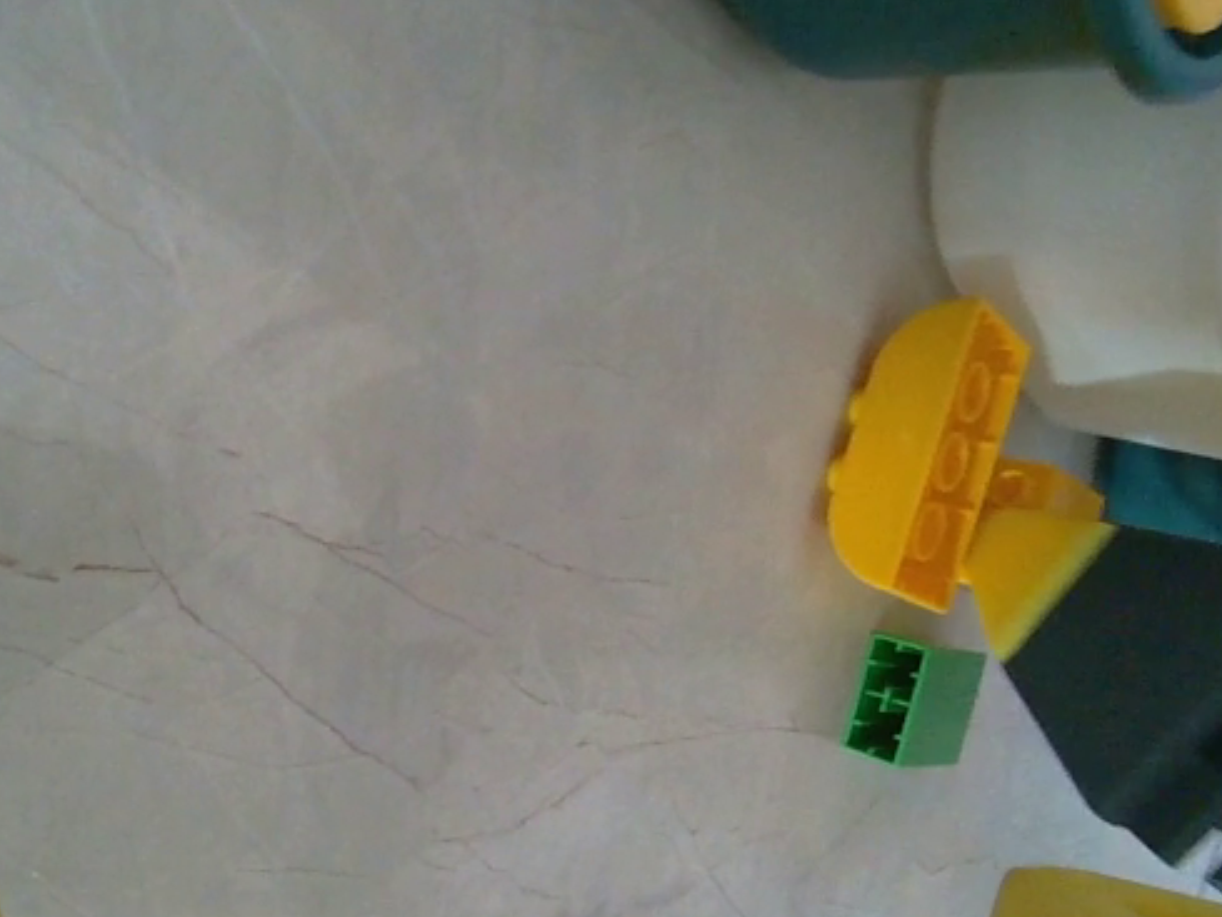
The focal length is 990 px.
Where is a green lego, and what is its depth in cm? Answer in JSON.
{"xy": [915, 700], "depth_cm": 24.0}
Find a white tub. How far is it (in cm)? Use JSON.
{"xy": [1125, 226], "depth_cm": 18.4}
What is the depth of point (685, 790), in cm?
21.1
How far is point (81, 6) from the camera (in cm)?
10.3
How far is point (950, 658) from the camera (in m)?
0.248
